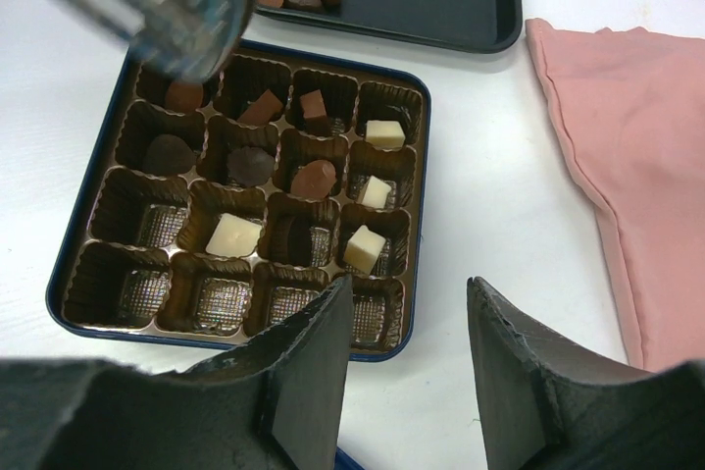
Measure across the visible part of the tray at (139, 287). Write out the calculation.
Physical size ≈ 18.3 cm
Edges: (83, 181), (421, 211)
Size in the image = √((421 - 83)² + (211 - 181)²) = 339 px
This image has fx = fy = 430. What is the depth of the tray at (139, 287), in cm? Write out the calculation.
Depth = focal length × physical size / size in the image = 430 × 18.3 / 339 = 23.2 cm
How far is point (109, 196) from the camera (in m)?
0.230
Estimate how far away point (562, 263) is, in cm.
32.9
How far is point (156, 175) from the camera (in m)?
0.260
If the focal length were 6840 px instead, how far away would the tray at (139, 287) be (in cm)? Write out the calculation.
Depth = focal length × physical size / size in the image = 6840 × 18.3 / 339 = 369.2 cm
